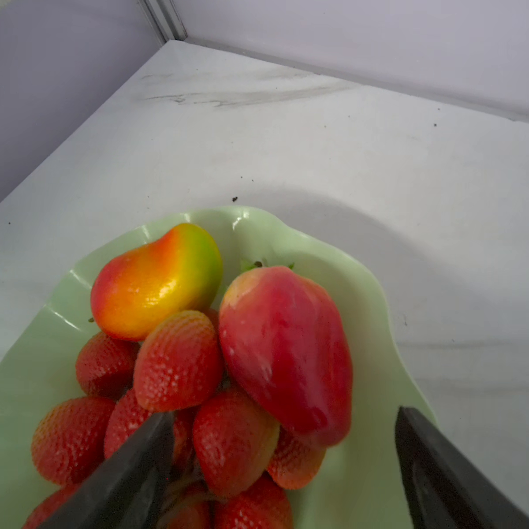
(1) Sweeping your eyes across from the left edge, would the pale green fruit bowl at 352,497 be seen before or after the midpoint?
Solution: after
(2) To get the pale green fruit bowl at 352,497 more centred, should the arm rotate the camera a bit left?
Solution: no
